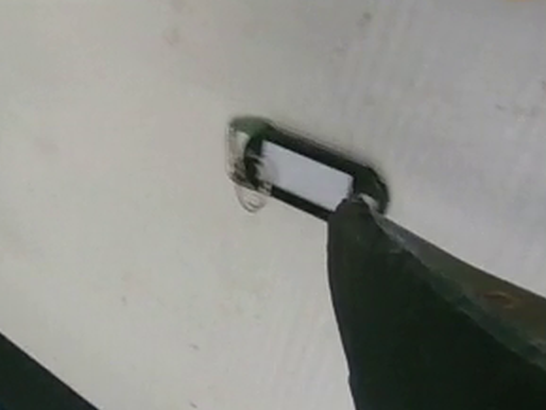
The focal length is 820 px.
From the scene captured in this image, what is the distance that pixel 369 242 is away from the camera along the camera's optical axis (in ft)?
0.426

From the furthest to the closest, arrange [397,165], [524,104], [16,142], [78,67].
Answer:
[16,142], [78,67], [397,165], [524,104]

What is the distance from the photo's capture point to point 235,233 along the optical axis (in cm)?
28.6

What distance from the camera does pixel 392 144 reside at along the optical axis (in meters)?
0.242

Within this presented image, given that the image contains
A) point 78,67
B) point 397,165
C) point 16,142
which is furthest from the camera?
point 16,142

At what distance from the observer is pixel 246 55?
0.254m

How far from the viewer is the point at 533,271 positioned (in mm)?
237

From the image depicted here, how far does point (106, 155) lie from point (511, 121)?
147mm

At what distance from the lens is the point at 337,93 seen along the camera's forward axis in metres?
0.244

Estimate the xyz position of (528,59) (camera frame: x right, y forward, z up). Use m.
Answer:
(0.061, 0.214, 0.036)

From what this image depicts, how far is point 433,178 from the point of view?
0.240 m

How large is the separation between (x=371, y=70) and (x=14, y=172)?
17.4 centimetres

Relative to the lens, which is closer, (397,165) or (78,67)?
(397,165)

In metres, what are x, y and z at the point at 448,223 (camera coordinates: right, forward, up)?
(0.047, 0.243, -0.005)

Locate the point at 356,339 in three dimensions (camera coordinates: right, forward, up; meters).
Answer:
(0.012, 0.138, -0.021)

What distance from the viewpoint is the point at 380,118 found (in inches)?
9.46

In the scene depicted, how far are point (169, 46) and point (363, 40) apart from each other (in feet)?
0.228

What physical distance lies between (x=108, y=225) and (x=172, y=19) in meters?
0.095

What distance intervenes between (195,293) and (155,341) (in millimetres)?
37

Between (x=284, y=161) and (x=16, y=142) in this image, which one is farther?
(x=16, y=142)

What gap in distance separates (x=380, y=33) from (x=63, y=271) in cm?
18.4

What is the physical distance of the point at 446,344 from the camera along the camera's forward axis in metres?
0.104

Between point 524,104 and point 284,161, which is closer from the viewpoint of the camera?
point 524,104
